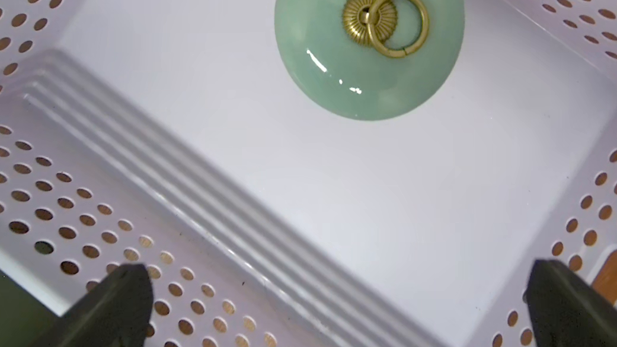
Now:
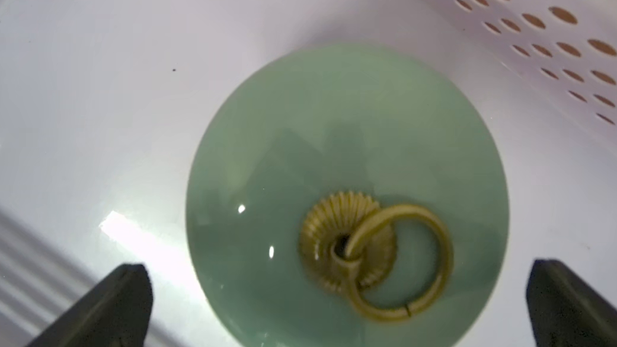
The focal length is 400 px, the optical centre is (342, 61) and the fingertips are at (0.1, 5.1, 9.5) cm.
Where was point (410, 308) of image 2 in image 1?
[406, 50]
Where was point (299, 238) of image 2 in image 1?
[342, 19]
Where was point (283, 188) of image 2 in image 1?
[331, 2]
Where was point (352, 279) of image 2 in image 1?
[373, 30]
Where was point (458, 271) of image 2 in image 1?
[433, 31]
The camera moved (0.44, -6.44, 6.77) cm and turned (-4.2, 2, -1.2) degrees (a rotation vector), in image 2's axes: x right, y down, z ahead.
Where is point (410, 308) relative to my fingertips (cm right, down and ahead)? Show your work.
Same point in image 1: (406, 50)
Lens distortion: small
With the camera's turn undone = (406, 50) rotated by (4.2, -2, 1.2) degrees = (393, 22)
Disparity in y = 22 - 308 = -286 px
Pixels from centre = 22 - 61 = -39 px
Depth = (focal length * move down - pixels from centre * move ahead) / disparity = (400 * (-6.44) - (-39) * 6.77) / (-286) = (-2576 - (-264.03)) / (-286) = -2311.97 / (-286) = 8.1 cm
Right of the camera ≈ 1.4 cm
Down from the camera ≈ 4.7 cm
From the fingertips = (right, down, depth) - fingertips = (1.4, 4.7, 8.1) - (0.1, 5.1, 9.5) = (1.3, -0.4, -1.4) cm
If I closed now, would that point be between the fingertips? yes
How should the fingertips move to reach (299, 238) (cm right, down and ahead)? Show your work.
Same point in image 1: (342, 19)
Lens distortion: small
With the camera's turn undone = (342, 19) rotated by (4.2, -2, 1.2) degrees = (329, -11)
Disparity in y = -11 - 238 = -249 px
Pixels from centre = -11 - 61 = -72 px
Depth = (focal length * move down - pixels from centre * move ahead) / disparity = (400 * (-6.44) - (-72) * 6.77) / (-249) = (-2576 - (-487.44)) / (-249) = -2088.56 / (-249) = 8.4 cm
Right of the camera ≈ -0.9 cm
Down from the camera ≈ 3.5 cm
From the fingertips = (right, down, depth) - fingertips = (-0.9, 3.5, 8.4) - (0.1, 5.1, 9.5) = (-1.0, -1.6, -1.1) cm
If I closed now, would that point be between the fingertips? no
